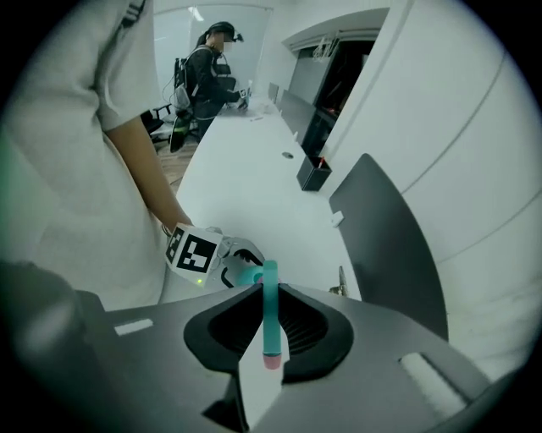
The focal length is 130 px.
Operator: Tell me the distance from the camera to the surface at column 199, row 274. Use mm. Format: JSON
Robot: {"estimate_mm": 171}
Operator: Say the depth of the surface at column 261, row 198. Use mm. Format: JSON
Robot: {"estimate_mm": 450}
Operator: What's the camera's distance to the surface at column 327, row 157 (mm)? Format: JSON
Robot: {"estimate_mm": 733}
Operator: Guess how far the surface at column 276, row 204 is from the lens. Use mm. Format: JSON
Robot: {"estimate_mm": 449}
